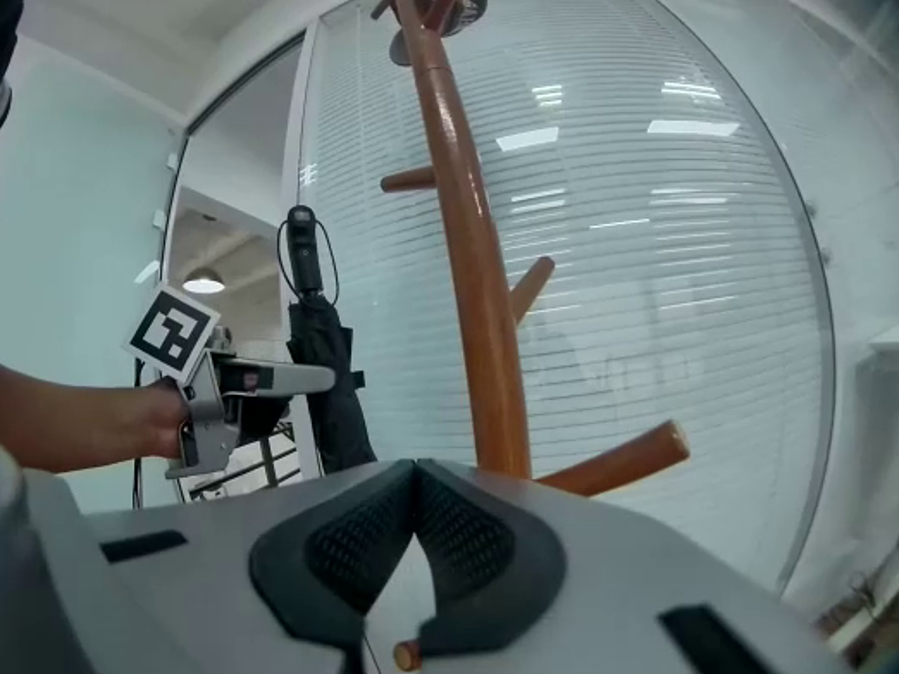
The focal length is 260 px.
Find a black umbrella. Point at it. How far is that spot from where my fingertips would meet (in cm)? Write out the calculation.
Where the fingertips would meet: at (398, 458), depth ≈ 10.7 cm
Black umbrella: at (317, 337), depth ≈ 25.8 cm
Forward = object depth - fingertip depth = 25.8 - 10.7 = 15.1 cm
Right of the fingertips ≈ -9.2 cm
Down from the fingertips ≈ -5.2 cm
Total distance = √(forward² + right² + down²) = √(15.1² + (-9.2)² + (-5.2)²) = 18.4 cm
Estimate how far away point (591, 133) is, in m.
0.324
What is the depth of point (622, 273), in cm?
31.8
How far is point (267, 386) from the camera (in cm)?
21.2
